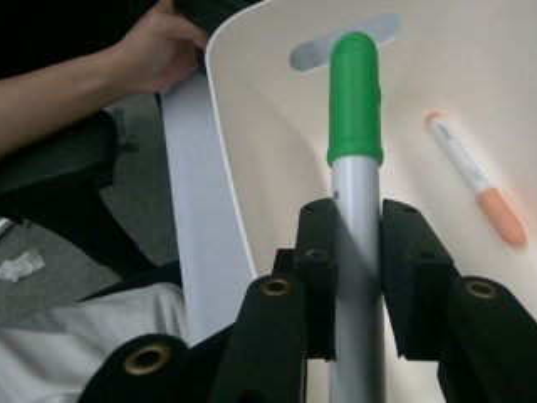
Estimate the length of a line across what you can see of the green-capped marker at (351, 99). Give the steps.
Actual size ≈ 1.8 cm
Endpoints: (329, 99), (380, 99)
Apparent size = 380 - 329 = 51 px
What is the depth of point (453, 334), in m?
0.07
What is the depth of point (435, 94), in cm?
31.5
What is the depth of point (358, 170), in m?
0.11
